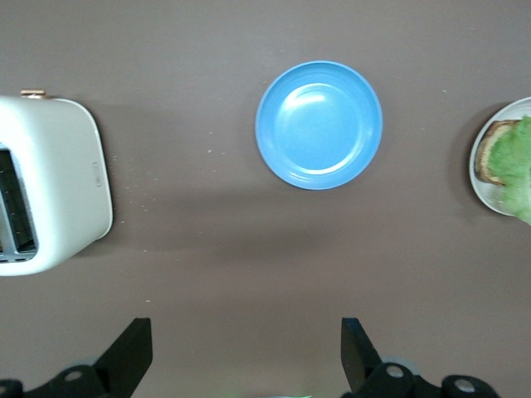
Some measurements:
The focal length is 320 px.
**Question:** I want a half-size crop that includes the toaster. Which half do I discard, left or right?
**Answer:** right

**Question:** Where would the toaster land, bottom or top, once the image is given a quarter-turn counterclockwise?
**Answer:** bottom

